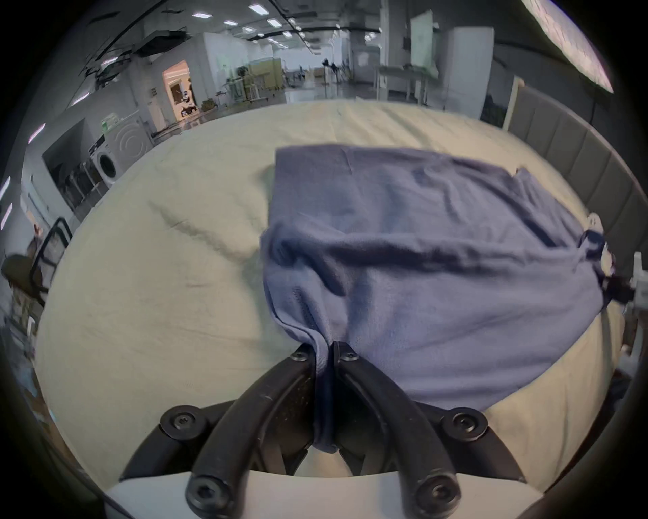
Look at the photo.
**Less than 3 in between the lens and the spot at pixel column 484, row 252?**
no

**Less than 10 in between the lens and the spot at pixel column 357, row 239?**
yes

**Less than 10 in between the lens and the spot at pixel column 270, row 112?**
no

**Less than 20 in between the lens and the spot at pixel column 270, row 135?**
yes

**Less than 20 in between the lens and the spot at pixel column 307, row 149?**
yes

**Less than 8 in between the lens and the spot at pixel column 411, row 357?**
yes

